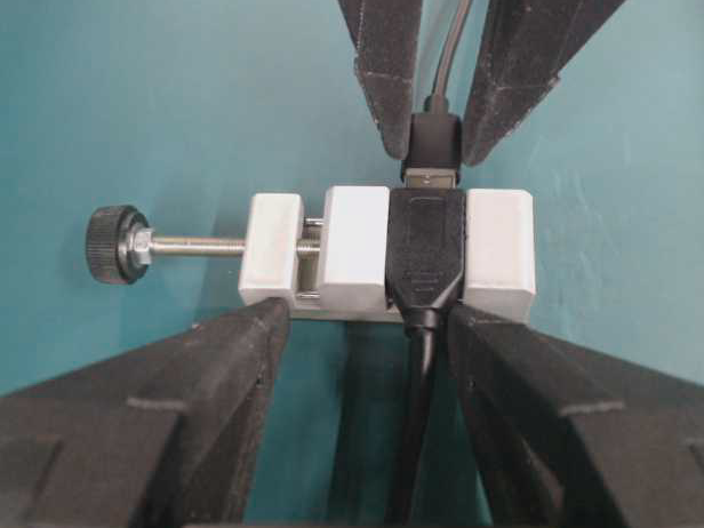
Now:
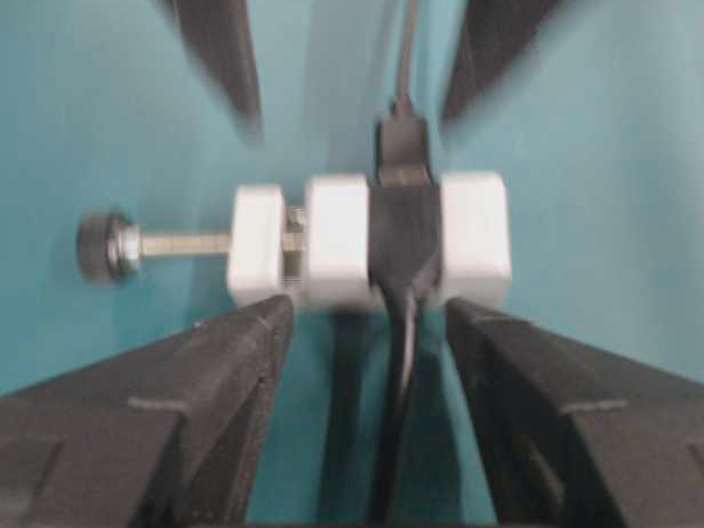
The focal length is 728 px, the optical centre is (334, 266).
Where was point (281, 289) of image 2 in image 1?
moved
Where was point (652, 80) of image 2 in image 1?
out of view
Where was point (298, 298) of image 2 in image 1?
moved
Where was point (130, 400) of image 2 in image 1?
on the gripper
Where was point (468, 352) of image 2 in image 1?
on the gripper
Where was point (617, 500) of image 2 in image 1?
on the gripper
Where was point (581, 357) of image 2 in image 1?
on the gripper
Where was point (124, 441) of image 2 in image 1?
on the gripper
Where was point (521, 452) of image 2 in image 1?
on the gripper
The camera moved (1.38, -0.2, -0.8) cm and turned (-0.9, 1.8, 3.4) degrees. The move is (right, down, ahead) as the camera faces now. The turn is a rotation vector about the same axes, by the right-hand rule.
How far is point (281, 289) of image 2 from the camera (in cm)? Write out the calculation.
In image 1: it moved, so can't triangulate
Depth ≈ 16.5 cm
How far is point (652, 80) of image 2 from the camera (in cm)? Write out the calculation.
In image 1: out of view, so can't triangulate
Depth ≈ 20.3 cm
